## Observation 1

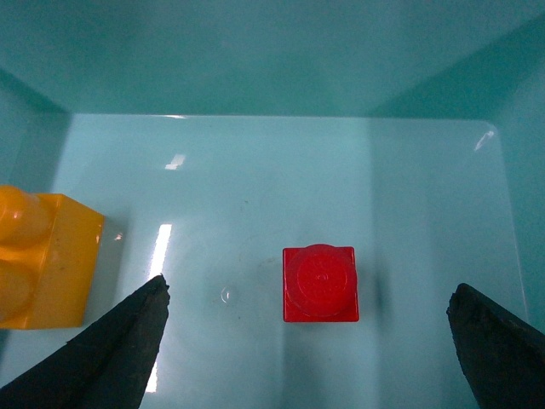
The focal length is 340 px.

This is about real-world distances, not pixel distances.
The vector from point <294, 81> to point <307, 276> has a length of 10.9 cm.
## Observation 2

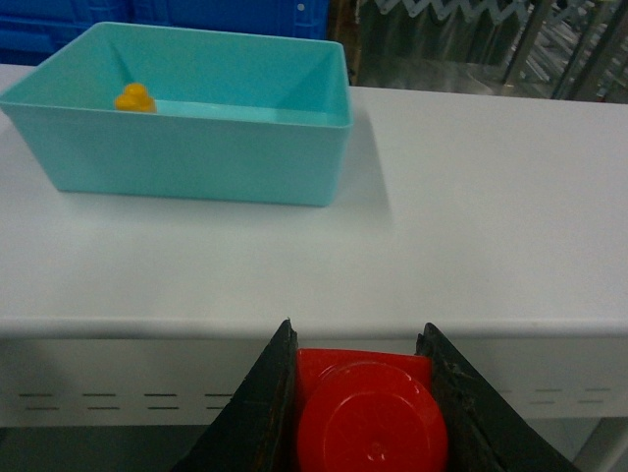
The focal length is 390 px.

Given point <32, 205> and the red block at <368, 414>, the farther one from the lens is point <32, 205>.
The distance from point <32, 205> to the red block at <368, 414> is 44.7 cm.
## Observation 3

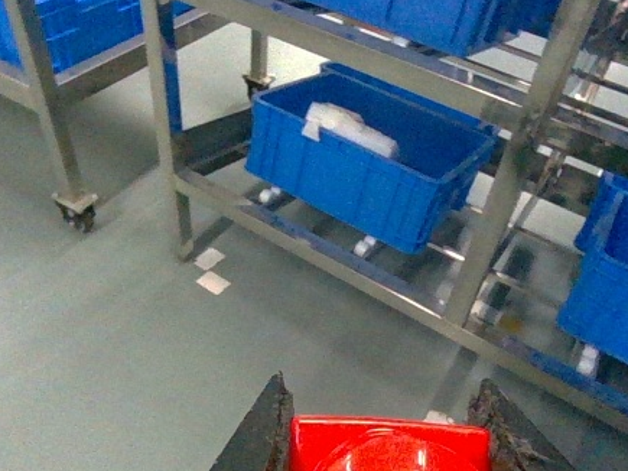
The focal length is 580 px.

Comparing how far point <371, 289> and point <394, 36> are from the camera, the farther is point <371, 289>.
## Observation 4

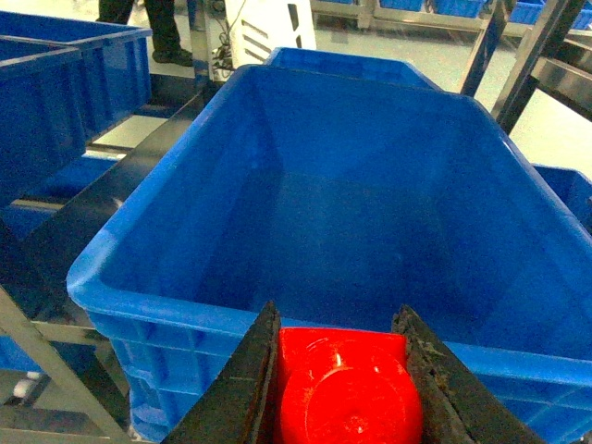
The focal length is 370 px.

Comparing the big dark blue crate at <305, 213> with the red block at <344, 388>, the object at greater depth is the big dark blue crate.
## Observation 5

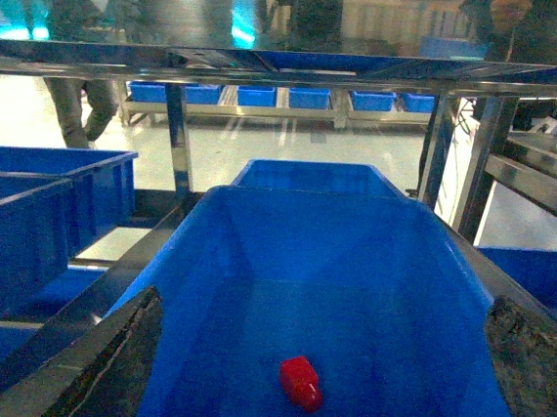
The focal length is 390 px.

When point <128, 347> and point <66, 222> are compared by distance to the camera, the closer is point <128, 347>.
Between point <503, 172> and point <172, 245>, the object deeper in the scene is point <503, 172>.
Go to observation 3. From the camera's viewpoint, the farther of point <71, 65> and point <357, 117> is point <71, 65>.
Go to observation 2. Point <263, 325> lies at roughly 31.7 cm from the camera.
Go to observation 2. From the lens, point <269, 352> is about 8.2 cm away.
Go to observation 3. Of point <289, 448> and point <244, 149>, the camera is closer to point <289, 448>.
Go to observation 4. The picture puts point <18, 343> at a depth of 39.4 cm.
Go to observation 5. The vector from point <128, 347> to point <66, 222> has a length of 77.5 cm.
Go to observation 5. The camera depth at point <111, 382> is 7.2 cm.
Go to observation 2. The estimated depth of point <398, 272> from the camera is 37.0 cm.
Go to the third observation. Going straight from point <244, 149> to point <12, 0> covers 54.8 cm.
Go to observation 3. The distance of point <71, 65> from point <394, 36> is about 76.8 cm.
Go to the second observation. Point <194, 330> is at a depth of 31.4 cm.
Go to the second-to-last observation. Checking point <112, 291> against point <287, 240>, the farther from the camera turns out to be point <287, 240>.
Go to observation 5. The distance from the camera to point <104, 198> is 92.0 cm.
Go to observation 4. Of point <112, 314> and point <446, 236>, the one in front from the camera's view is point <112, 314>.
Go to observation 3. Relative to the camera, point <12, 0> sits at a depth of 106.4 cm.
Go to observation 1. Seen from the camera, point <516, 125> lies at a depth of 18.2 cm.
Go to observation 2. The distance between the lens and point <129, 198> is 41.1 cm.
